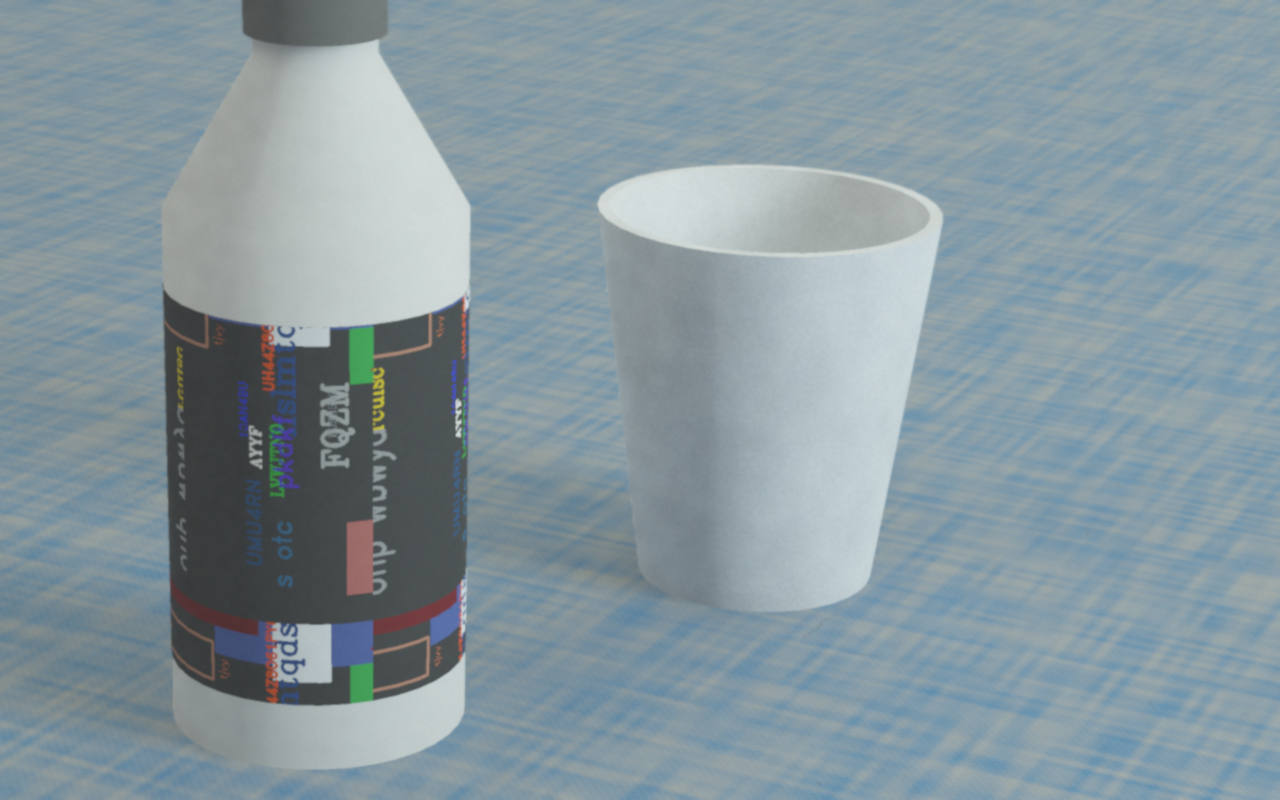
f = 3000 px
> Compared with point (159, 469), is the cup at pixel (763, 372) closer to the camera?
yes
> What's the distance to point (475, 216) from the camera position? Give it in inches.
41.7
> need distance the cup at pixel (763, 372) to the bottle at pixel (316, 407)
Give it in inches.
5.1
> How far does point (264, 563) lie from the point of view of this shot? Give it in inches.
24.6
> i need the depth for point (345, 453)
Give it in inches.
24.3
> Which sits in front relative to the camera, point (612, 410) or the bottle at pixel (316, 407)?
bottle at pixel (316, 407)
